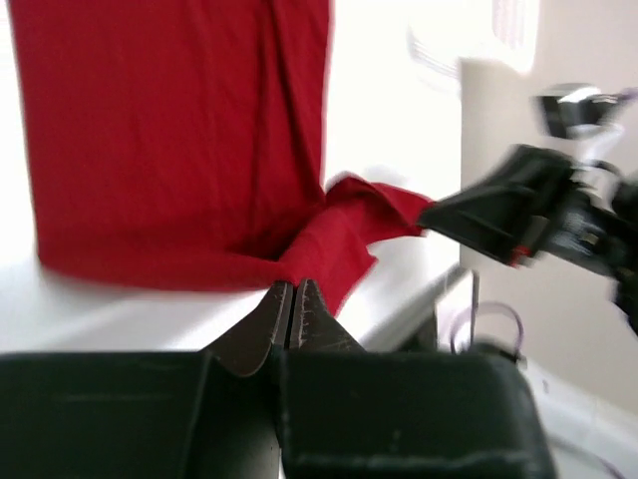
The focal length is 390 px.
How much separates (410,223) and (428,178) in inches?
10.71

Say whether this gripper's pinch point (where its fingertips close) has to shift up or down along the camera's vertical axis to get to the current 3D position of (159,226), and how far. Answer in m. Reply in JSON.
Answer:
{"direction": "up", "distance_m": 0.028}

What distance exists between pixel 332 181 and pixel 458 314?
0.50 m

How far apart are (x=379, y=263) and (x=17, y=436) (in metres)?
0.49

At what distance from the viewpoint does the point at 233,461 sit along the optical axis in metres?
0.05

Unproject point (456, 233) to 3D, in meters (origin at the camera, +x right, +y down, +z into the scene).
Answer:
(0.126, -0.009, 0.341)

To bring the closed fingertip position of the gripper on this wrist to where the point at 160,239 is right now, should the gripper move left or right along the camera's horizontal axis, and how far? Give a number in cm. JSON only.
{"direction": "left", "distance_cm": 9.4}

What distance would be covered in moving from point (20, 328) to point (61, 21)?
0.16 meters

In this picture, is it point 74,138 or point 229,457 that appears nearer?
point 229,457

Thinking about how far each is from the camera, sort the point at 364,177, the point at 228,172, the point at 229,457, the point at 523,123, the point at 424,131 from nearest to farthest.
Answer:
the point at 229,457 → the point at 228,172 → the point at 364,177 → the point at 424,131 → the point at 523,123

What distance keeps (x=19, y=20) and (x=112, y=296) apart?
0.15 meters

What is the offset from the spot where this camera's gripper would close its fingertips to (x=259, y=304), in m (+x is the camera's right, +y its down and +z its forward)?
(-0.009, 0.001, -0.037)

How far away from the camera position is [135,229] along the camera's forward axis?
0.797 ft

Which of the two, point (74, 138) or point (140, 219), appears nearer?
point (74, 138)

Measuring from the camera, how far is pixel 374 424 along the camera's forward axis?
31 mm

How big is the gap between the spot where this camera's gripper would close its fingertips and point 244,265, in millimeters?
124

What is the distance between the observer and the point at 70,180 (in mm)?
213

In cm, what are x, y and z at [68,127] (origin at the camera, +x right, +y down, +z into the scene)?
(-13.2, -6.3, 21.0)

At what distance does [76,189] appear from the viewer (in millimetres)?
216

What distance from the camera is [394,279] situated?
1.787 ft

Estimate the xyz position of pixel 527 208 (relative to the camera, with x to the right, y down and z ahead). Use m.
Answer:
(0.184, -0.030, 0.330)

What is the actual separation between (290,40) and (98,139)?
189mm

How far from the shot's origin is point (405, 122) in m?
0.52

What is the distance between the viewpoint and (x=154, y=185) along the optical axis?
250mm

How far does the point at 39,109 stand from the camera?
0.653 ft

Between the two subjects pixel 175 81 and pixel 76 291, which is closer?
pixel 76 291

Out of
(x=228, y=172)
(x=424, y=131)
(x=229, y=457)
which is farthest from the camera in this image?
(x=424, y=131)
